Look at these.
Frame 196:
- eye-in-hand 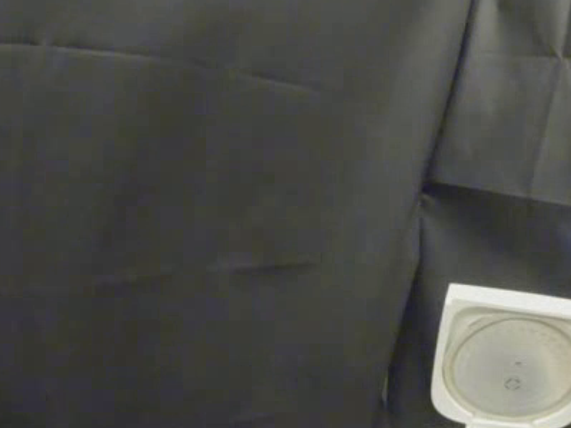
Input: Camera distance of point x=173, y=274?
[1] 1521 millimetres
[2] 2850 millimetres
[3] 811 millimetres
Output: 3
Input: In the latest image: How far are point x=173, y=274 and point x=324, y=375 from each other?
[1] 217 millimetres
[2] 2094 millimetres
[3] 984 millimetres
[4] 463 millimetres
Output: 4
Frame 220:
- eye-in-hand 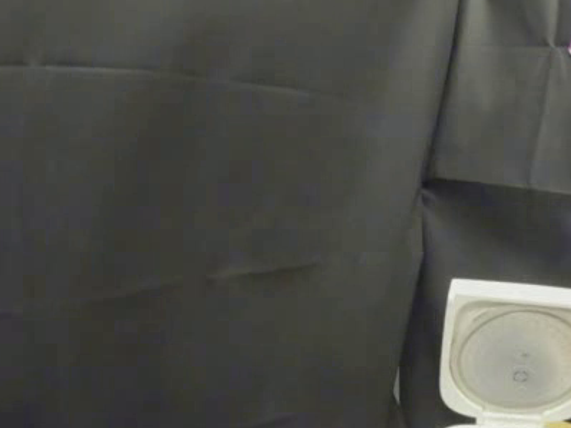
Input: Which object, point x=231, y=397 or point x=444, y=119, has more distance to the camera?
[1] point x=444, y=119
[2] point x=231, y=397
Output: 1
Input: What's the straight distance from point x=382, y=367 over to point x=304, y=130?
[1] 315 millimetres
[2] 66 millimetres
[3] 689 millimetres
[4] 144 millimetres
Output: 3
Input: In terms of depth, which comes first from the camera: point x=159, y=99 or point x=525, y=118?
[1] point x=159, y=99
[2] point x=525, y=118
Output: 1
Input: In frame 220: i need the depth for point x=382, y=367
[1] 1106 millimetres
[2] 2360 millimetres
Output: 1
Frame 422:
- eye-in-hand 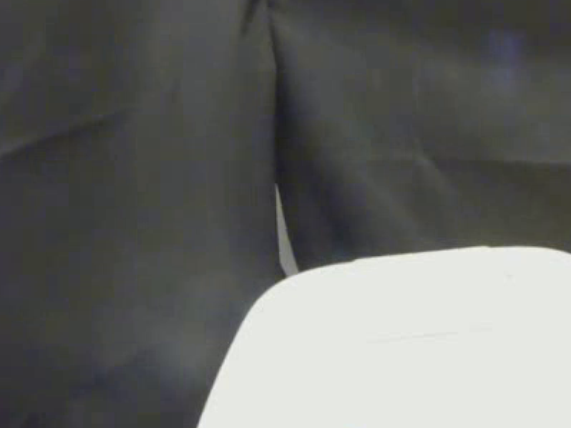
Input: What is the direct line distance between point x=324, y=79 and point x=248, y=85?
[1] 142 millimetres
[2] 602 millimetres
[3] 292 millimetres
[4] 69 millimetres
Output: 1
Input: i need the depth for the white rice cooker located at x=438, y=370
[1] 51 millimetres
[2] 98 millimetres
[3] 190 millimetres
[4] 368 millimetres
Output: 3
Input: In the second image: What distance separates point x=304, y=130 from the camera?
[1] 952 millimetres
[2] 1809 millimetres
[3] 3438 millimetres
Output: 1
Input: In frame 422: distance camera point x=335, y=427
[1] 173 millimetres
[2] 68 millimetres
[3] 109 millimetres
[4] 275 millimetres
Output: 1
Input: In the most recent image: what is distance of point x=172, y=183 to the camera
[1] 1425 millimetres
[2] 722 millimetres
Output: 2
